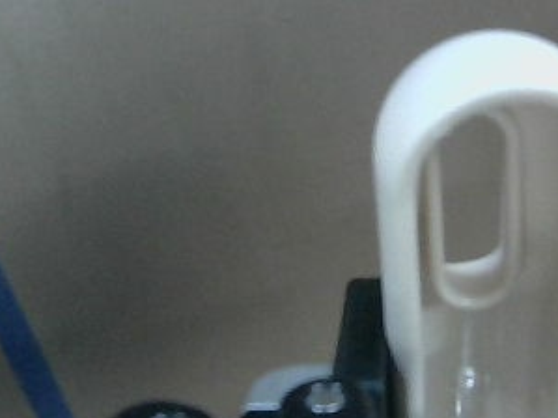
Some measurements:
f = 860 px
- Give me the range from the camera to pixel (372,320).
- 13.7 centimetres
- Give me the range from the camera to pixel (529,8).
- 21.6 centimetres
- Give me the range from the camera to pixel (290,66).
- 22.5 centimetres
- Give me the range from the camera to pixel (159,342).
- 25.2 centimetres
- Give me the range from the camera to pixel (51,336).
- 25.3 centimetres
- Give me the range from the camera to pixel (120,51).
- 22.8 centimetres
